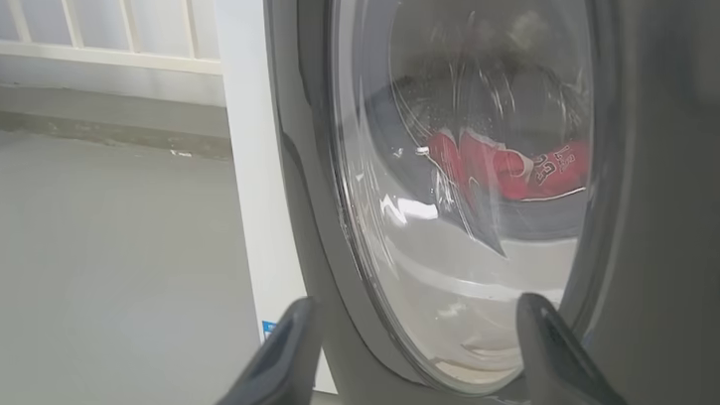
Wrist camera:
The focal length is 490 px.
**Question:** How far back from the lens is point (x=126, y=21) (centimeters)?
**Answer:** around 127.9cm

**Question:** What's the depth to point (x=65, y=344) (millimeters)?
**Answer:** around 672mm

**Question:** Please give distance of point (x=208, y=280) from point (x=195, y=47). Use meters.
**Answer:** around 0.686m

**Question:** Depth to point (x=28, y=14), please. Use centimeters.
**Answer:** around 133.0cm

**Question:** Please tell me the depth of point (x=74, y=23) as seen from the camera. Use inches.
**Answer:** around 51.6in

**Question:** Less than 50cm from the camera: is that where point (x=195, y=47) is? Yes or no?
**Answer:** no

